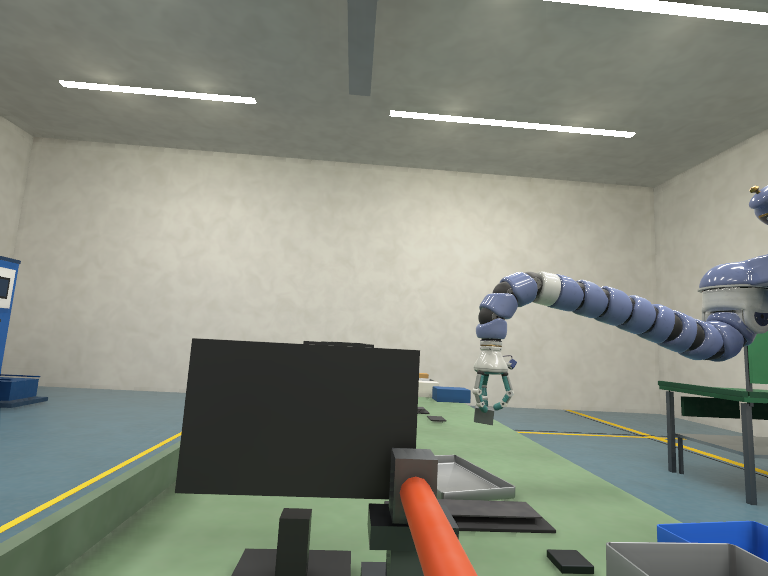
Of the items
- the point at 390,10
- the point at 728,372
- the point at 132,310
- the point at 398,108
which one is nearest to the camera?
the point at 390,10

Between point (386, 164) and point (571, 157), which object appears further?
point (386, 164)

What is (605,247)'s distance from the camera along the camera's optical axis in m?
9.291

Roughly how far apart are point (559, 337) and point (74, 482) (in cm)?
839.1

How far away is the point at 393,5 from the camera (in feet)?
15.803

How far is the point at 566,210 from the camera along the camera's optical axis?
367.49 inches

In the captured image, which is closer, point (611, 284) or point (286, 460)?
point (286, 460)

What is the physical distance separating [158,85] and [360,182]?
4008 mm

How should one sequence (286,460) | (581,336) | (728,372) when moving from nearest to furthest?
(286,460)
(728,372)
(581,336)

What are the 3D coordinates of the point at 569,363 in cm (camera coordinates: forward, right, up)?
(890.0, 392.3, -159.7)

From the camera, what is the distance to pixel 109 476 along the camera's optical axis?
3.348m

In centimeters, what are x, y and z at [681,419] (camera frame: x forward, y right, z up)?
(826.5, 584.2, -258.2)

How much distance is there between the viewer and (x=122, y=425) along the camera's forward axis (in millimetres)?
5153

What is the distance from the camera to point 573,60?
218.92 inches

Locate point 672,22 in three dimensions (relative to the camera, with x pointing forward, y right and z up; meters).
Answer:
(4.845, 3.321, 3.056)

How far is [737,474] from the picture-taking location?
174.07 inches

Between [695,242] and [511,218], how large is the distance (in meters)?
3.515

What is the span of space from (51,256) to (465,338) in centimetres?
852.3

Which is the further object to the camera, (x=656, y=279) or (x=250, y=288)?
(x=656, y=279)

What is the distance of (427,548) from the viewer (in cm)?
39.8

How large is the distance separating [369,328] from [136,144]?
619.1 centimetres

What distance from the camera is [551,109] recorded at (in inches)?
264.09

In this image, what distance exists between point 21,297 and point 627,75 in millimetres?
11202
